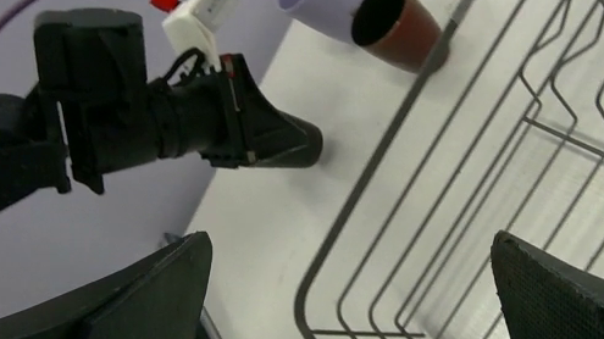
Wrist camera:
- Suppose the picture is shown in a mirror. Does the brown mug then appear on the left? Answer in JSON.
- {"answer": "yes"}
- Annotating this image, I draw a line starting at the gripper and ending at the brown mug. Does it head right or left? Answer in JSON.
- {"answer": "right"}
